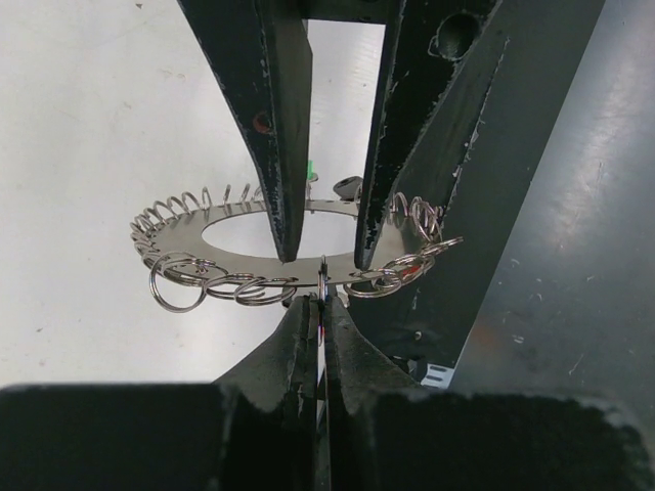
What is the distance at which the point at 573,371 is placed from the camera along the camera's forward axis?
447 millimetres

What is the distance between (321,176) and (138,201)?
0.160 m

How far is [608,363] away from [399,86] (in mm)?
470

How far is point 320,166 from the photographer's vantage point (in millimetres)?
384

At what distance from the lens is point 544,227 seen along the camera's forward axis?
0.408 metres

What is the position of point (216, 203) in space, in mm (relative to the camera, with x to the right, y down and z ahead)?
(-97, -37, 388)

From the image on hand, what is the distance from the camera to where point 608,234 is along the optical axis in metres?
0.413

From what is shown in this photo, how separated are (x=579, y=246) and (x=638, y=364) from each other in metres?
0.150

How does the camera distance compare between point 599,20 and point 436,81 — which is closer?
point 436,81

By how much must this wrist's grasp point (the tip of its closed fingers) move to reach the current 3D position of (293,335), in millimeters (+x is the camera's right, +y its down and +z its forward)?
(-6, 1, -46)

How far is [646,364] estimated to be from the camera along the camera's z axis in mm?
449

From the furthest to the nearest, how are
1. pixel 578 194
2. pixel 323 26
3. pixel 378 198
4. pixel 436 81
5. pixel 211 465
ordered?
pixel 578 194 → pixel 323 26 → pixel 378 198 → pixel 436 81 → pixel 211 465

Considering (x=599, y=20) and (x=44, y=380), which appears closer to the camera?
(x=599, y=20)

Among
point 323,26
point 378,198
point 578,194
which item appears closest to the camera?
point 378,198

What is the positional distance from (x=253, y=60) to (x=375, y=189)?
43 millimetres

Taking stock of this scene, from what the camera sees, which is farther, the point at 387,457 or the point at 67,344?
the point at 67,344

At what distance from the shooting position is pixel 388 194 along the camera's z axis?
11.6 centimetres

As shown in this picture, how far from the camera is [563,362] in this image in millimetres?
443

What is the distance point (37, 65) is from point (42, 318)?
0.220m

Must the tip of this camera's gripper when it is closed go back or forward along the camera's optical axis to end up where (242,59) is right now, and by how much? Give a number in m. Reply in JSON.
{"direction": "back", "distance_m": 0.054}

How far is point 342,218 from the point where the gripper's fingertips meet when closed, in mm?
250

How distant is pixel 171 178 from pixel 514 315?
34.2cm

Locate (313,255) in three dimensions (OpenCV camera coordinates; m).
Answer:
(-0.013, 0.009, 0.401)

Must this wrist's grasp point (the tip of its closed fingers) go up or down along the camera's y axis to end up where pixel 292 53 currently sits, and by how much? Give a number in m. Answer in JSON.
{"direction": "up", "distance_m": 0.068}

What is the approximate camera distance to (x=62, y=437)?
3.1cm

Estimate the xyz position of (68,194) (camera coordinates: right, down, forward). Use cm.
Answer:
(-22.3, -4.3, 37.9)

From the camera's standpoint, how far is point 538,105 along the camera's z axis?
38.1cm
